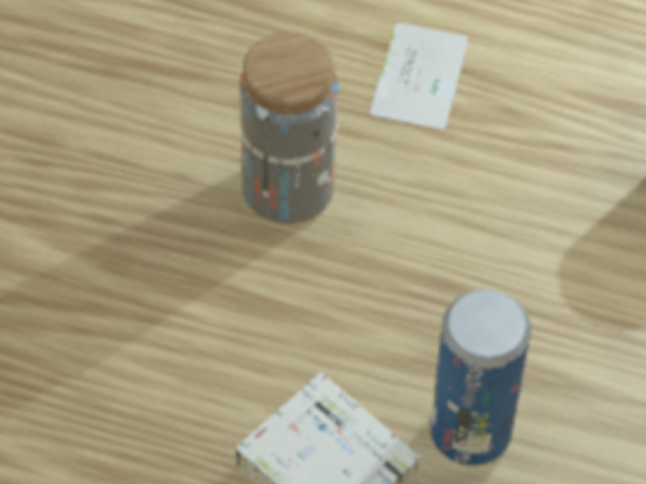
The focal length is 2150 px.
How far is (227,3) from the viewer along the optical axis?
158.3 centimetres

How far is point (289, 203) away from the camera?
1.448 m

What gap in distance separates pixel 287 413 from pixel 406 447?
78 millimetres

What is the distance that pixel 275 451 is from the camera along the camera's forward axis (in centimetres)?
134.8

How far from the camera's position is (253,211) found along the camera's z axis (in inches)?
57.99

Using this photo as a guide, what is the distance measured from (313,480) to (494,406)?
0.405ft

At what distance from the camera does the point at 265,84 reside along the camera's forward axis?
136.7cm

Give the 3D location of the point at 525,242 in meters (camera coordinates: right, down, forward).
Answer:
(0.138, 0.000, 1.470)

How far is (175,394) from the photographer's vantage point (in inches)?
55.11

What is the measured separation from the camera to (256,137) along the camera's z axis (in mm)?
1398

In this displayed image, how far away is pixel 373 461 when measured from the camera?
4.414 ft

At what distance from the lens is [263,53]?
4.530ft

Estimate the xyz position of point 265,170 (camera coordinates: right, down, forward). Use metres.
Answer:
(-0.038, -0.047, 1.422)

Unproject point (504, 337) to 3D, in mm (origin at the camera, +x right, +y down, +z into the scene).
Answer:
(107, 56, 1271)
